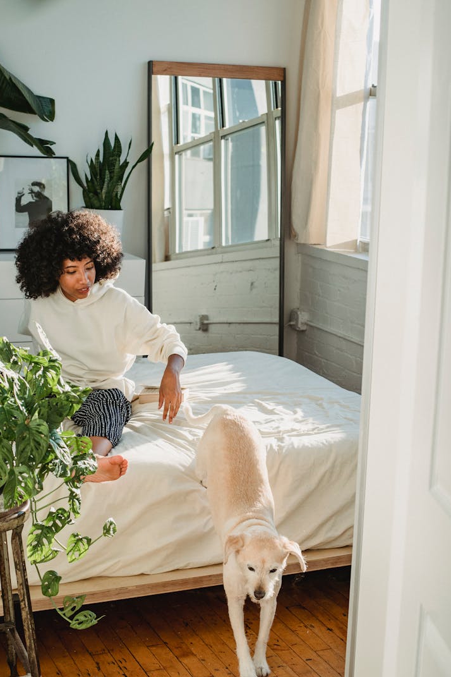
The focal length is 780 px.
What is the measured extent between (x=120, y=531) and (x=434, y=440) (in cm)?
137

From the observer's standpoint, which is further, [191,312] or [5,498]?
[191,312]

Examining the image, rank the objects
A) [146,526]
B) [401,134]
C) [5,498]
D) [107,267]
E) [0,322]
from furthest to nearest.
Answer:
[0,322] → [107,267] → [146,526] → [5,498] → [401,134]

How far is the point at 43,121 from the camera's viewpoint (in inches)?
162

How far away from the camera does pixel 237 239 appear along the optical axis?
176 inches

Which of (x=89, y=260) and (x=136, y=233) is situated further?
(x=136, y=233)

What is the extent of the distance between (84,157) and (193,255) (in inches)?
31.2

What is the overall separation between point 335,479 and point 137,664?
32.4 inches

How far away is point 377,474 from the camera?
4.36 feet

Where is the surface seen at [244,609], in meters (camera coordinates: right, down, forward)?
(0.06, 0.89, 2.56)

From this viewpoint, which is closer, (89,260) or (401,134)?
(401,134)

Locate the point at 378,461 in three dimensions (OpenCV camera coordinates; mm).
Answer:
(258, 208, 1328)

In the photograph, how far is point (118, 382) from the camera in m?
2.79

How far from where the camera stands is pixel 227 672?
2.22 m

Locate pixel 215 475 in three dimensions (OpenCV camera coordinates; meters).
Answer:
(-0.03, 0.40, 2.27)

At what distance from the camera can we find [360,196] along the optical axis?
4048 millimetres

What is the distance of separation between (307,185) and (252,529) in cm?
273

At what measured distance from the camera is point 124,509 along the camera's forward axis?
2292 millimetres

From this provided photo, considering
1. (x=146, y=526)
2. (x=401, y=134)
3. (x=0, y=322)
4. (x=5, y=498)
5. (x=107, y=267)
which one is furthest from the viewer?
(x=0, y=322)

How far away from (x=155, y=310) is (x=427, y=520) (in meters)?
3.36

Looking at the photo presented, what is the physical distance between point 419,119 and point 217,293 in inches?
130

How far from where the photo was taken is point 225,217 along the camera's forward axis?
443 centimetres

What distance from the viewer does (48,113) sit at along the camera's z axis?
4.02 metres
